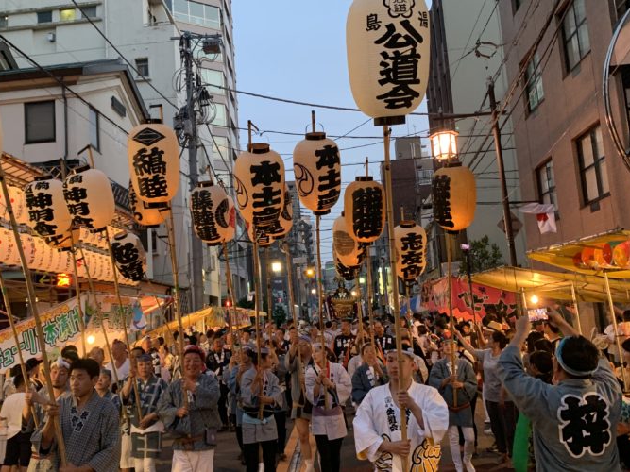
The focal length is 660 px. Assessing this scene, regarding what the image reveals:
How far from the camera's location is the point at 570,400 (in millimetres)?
4583

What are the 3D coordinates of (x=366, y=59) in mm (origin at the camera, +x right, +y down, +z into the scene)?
(532, -1859, 6948)

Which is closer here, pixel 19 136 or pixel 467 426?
pixel 467 426

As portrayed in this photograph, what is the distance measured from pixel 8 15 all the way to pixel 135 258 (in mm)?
34483

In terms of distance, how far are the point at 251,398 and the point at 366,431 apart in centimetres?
370

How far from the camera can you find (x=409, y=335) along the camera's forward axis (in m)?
13.8

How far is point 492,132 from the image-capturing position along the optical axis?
2430 cm

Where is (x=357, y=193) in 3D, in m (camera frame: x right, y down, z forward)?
(0.76, -0.76, 11.90)

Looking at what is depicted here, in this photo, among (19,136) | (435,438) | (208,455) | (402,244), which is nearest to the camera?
(435,438)

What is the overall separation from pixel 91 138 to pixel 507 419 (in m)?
23.3

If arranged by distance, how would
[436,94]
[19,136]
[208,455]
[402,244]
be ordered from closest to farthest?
[208,455], [402,244], [19,136], [436,94]

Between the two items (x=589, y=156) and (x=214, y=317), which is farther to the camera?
(x=214, y=317)

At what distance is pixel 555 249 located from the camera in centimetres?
1202

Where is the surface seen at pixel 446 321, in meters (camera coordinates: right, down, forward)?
(3.80, 2.48, 19.38)

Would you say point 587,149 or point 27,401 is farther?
point 587,149

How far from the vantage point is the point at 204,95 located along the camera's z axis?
2533 cm

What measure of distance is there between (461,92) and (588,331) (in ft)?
65.6

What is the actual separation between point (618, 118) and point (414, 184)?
4841 cm

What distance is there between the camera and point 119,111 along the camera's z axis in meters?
32.2

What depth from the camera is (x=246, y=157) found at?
35.0ft

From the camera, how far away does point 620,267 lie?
36.5ft

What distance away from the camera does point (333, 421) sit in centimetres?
945

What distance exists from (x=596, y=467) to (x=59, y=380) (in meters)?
5.19
